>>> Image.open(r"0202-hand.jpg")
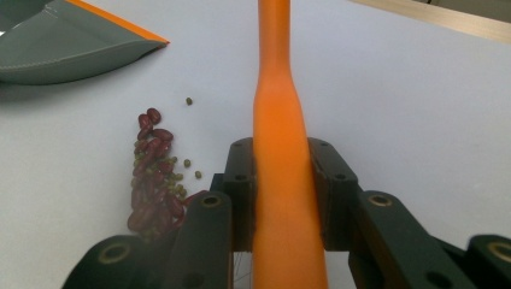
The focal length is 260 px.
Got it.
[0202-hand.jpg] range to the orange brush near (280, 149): 3.1 inches
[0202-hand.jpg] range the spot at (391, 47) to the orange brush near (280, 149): 9.6 inches
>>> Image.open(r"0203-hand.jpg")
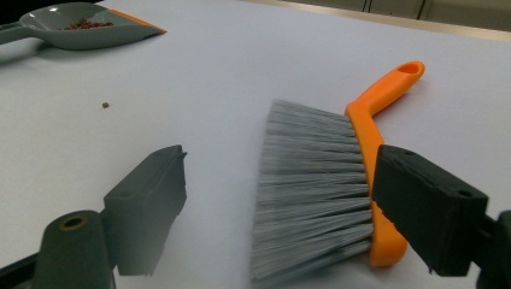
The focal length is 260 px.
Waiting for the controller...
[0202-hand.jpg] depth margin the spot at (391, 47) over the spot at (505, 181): 3.6 inches
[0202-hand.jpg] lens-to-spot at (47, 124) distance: 7.9 inches
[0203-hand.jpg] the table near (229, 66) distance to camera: 11.5 inches
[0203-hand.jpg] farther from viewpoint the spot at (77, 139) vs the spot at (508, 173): the spot at (77, 139)
